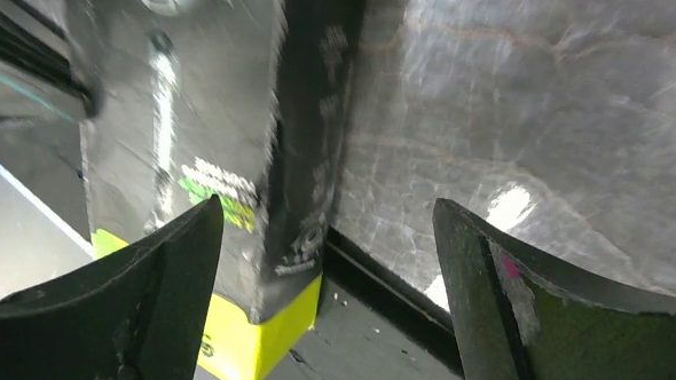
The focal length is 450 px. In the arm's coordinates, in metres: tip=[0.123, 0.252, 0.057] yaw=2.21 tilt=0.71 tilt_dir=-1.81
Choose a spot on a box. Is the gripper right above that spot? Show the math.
Box: pixel (214, 31)
Spot straight below the gripper: (381, 164)
Offset right in the image ≈ -0.034 m
Offset up in the image ≈ 0.058 m
Image right, in the arm's axes = (cos(yaw), sin(yaw)) = (cos(2.21), sin(2.21)) = (-0.597, 0.803)
Image up, in the arm's axes = (-sin(yaw), cos(yaw)) = (-0.803, -0.597)
Move = offset right × image right + offset up × image up = -0.034 × (-0.597, 0.803) + 0.058 × (-0.803, -0.597) = (-0.026, -0.062) m
New position = tip + move = (0.123, 0.252) + (-0.026, -0.062) = (0.097, 0.190) m
Length of the move = √((-0.026)² + (-0.062)²) = 0.067 m
Lined up (within 0.02 m)? 0.067 ≥ 0.02, so no
